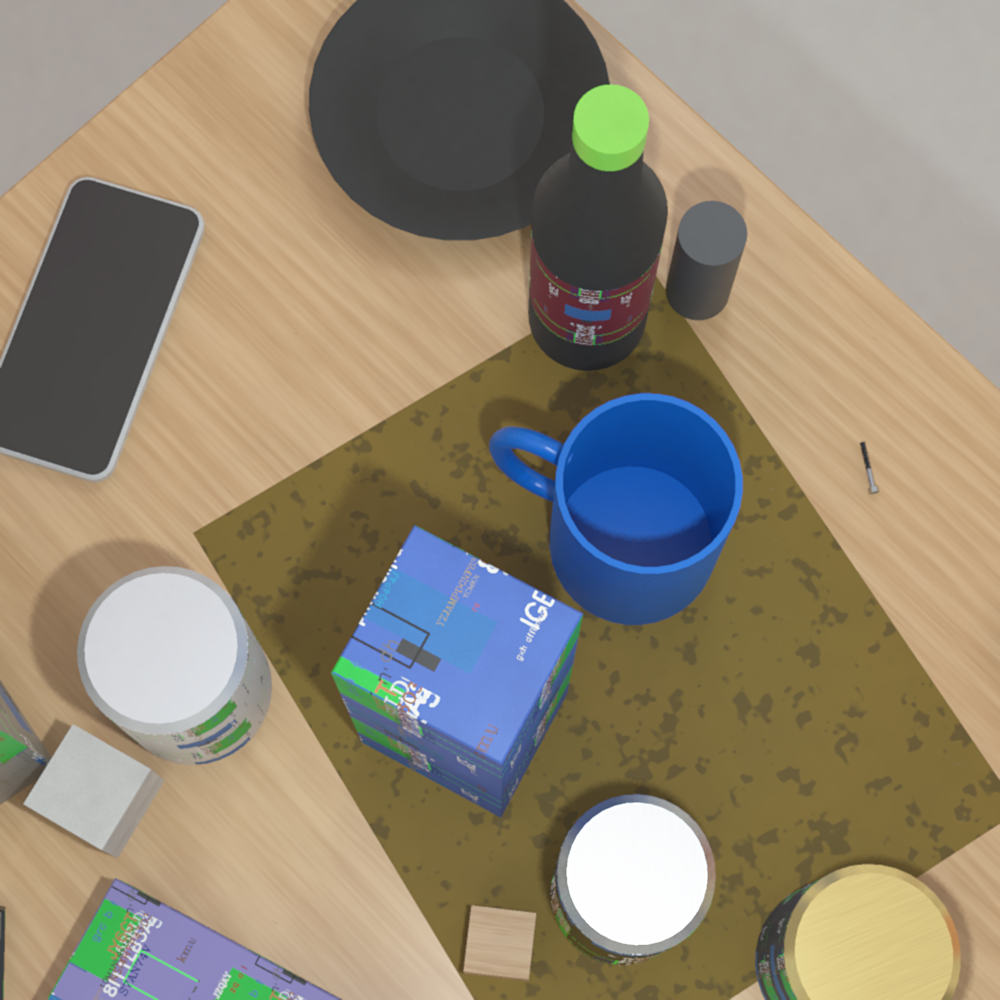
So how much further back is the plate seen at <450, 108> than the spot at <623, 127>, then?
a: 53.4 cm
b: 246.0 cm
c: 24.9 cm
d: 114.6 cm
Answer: c
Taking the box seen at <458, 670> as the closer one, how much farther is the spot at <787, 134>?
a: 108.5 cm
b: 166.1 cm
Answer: a
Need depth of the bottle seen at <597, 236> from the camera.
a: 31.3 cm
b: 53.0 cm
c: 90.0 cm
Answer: c
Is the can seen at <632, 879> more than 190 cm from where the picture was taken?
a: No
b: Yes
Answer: a
